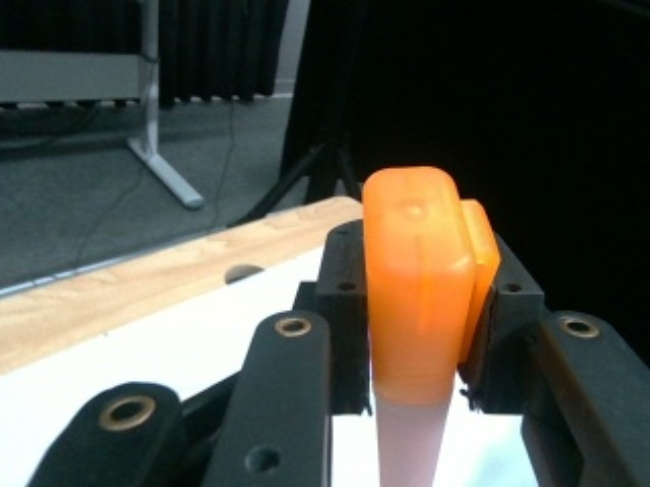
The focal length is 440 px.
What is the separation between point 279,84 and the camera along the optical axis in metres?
2.693

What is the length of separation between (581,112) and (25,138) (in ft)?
6.031

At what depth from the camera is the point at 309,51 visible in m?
1.379

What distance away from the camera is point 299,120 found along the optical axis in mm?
1522

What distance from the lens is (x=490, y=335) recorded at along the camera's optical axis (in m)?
0.077

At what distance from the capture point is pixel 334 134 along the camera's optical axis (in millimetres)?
1499

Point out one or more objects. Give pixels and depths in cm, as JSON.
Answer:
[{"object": "orange marker", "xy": [419, 285], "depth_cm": 7.3}]

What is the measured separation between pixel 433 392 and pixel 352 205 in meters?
0.574

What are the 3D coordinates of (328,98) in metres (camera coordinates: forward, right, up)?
(1.457, 0.014, 0.478)

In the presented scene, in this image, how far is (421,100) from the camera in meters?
1.289

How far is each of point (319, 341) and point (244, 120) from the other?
7.779 feet

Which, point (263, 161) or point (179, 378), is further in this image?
point (263, 161)

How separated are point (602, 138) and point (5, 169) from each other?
1.776 meters

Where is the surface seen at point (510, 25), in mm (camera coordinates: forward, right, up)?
(1051, 462, 543)

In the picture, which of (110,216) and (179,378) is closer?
(179,378)

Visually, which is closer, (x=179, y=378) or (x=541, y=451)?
(x=541, y=451)

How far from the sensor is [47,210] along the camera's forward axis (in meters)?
1.426

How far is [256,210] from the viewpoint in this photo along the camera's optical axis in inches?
59.36
